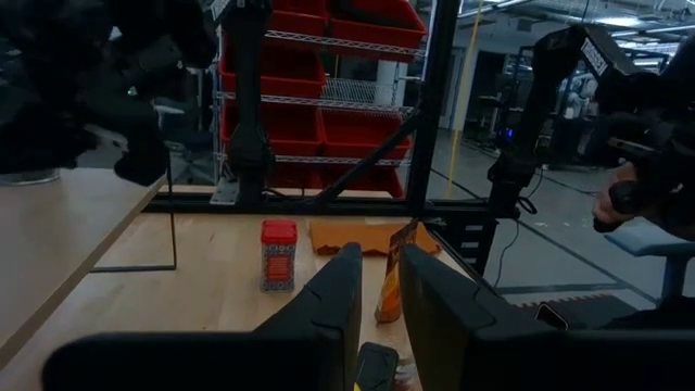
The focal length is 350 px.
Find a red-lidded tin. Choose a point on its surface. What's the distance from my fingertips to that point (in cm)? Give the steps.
Where the fingertips would meet: pixel (382, 260), depth ≈ 11.0 cm
Red-lidded tin: pixel (278, 231), depth ≈ 46.1 cm
Forward = object depth - fingertip depth = 46.1 - 11.0 = 35.1 cm
Right of the fingertips ≈ -10.3 cm
Down from the fingertips ≈ 2.4 cm
Total distance = sqrt(forward^2 + right^2 + down^2) = sqrt(35.1^2 + (-10.3)^2 + 2.4^2) = 36.7 cm
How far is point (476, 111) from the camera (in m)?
4.572
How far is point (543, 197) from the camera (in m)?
3.944
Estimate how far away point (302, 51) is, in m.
2.098
